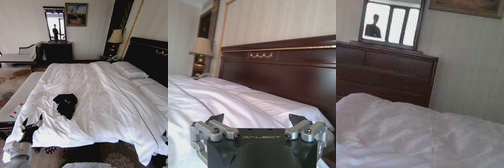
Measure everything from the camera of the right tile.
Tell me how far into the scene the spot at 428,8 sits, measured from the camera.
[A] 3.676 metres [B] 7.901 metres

[A]

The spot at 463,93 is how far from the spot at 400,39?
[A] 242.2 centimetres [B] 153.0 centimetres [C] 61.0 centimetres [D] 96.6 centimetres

[D]

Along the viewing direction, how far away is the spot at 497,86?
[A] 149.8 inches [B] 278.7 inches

[A]

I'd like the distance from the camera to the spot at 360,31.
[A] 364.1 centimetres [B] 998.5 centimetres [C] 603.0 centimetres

[A]

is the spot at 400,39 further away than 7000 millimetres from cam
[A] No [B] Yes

[A]

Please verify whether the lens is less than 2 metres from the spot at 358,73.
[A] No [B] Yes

[A]

